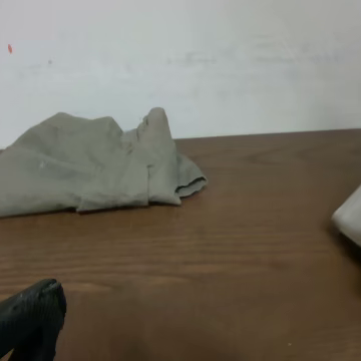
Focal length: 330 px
Before grasping the trousers at (x=86, y=176), does the gripper need to go left? Reply YES or NO.
=> YES
How much reach is still needed along the approach axis to get level with the trousers at (x=86, y=176)?
=> 30.9 cm
